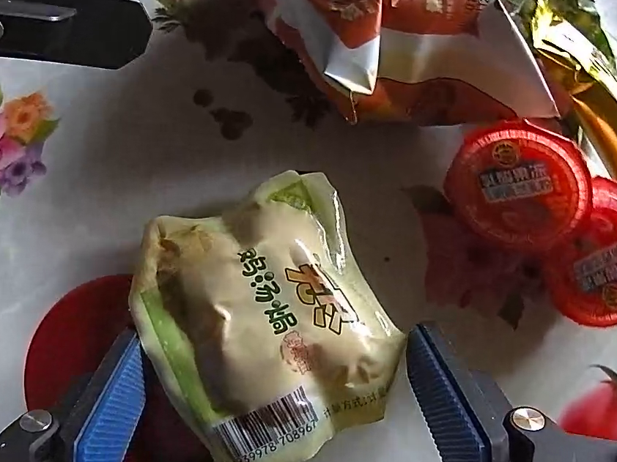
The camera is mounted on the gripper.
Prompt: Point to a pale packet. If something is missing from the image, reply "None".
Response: column 259, row 314

